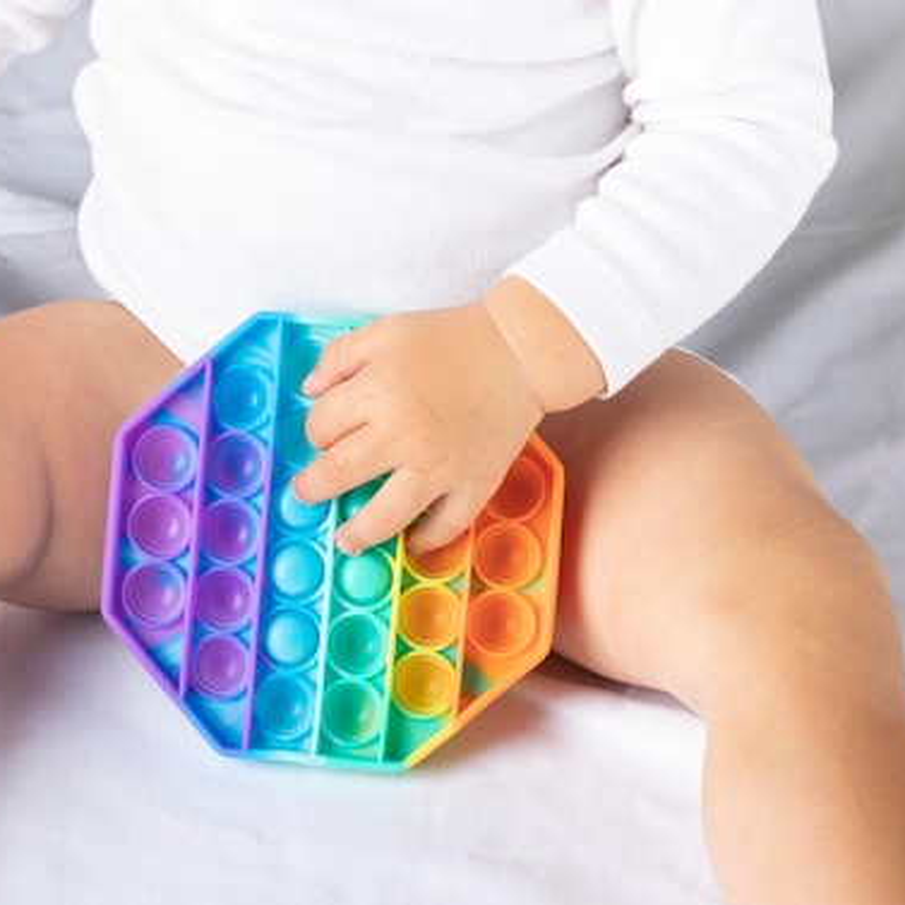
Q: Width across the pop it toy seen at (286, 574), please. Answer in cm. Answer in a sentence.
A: It's about 11.6cm across.
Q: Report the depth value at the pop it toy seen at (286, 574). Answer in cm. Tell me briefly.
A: 84.0cm or so.
